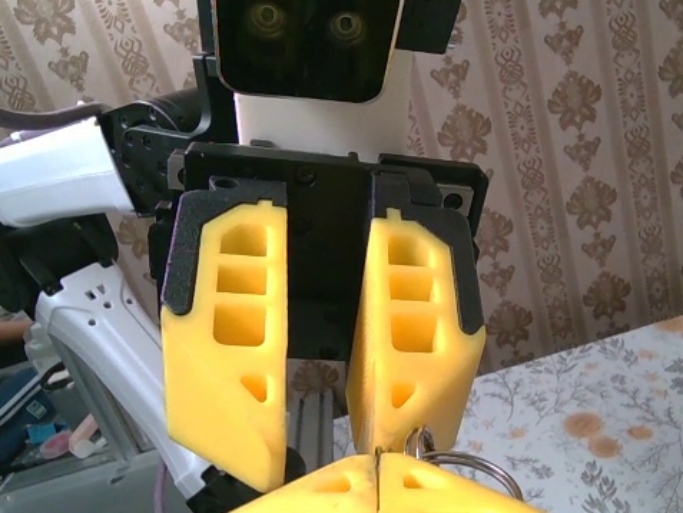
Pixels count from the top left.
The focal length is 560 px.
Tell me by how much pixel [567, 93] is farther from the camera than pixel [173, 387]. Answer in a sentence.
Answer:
In this image, pixel [567, 93] is behind pixel [173, 387] by roughly 56.4 cm.
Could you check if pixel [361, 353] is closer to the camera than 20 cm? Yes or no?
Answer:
yes
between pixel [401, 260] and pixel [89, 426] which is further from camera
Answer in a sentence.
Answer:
In terms of distance to the camera, between pixel [401, 260] and pixel [89, 426] the larger belongs to pixel [89, 426].
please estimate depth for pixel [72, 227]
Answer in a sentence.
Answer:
The distance between the lens and pixel [72, 227] is 43.3 cm.
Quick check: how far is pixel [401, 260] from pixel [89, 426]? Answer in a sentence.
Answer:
The actual distance between pixel [401, 260] and pixel [89, 426] is close to 83.0 cm.
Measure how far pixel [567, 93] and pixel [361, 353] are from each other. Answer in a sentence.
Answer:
Measured in 3D, the distance from pixel [567, 93] to pixel [361, 353] is 64.9 cm.
